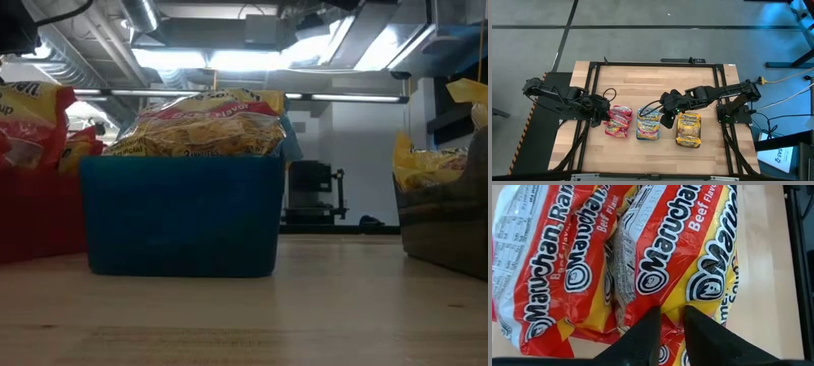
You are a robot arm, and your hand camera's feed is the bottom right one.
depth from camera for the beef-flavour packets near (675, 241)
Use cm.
It's about 9.7 cm away.
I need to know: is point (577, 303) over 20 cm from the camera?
No.
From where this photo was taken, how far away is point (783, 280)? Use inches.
12.6 in or so.
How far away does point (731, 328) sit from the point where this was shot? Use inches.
Looks like 10.5 in.
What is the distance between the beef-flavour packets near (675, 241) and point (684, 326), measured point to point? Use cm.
About 3.9 cm.
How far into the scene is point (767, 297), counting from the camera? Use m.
Estimated at 0.301 m.
